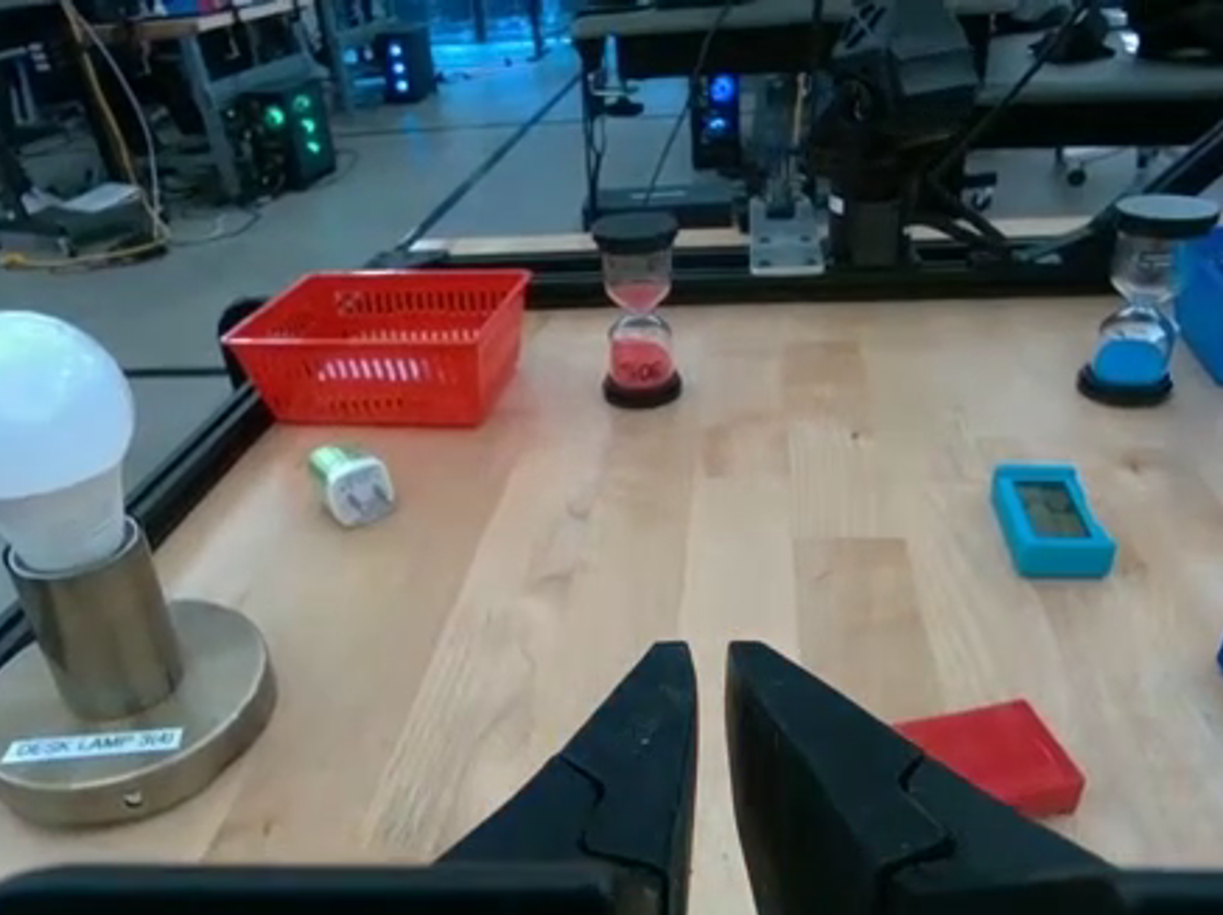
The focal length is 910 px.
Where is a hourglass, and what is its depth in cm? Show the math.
Position in the image: (631, 236)
Opposite edges: (634, 213), (641, 406)
Size in pixels = √((641 - 634)² + (406 - 213)²) = 193 px
Physical size ≈ 10.4 cm
Depth = focal length × physical size / size in pixels = 910 × 10.4 / 193 = 49.0 cm
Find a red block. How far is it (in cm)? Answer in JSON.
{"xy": [992, 742], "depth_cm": 27.8}
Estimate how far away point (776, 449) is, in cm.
46.7
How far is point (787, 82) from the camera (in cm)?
105.0
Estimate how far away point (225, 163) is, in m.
3.767
